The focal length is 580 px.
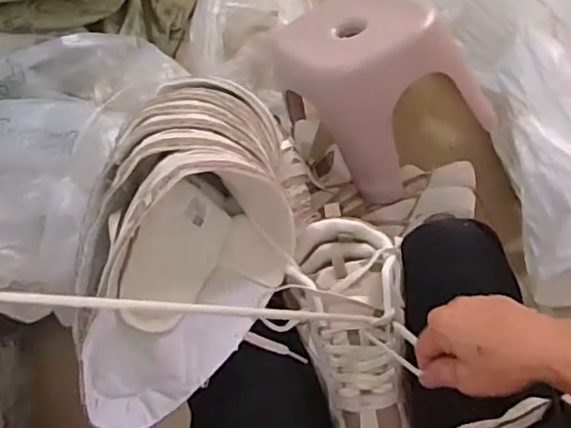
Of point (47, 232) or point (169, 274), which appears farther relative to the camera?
point (47, 232)

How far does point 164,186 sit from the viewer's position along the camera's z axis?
18.08 inches

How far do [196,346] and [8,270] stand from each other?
0.42m

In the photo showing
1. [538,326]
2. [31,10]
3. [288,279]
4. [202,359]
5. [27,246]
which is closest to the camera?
[538,326]

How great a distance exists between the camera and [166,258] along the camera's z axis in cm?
52.7

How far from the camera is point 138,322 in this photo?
0.51 meters

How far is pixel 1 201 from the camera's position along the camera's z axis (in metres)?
0.85

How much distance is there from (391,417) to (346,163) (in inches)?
15.05

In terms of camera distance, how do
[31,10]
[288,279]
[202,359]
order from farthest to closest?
[31,10]
[288,279]
[202,359]

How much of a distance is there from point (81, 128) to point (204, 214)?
0.38 metres

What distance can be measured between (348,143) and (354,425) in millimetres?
392

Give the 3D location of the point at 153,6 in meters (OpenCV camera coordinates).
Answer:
(-0.264, -0.421, 1.167)

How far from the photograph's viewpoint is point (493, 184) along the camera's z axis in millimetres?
940

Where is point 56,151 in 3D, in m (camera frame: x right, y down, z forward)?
(-0.325, -0.092, 0.857)

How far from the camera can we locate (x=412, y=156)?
981 millimetres

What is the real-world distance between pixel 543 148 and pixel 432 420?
450mm

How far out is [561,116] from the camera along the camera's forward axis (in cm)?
81.3

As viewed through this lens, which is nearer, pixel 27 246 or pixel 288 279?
pixel 288 279

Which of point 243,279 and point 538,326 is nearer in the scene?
point 538,326

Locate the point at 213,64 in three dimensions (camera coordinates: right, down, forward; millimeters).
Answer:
(-123, -262, 1005)

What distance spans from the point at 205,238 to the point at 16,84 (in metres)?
0.56

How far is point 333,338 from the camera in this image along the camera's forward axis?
1.758 feet

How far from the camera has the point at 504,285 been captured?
0.57 metres
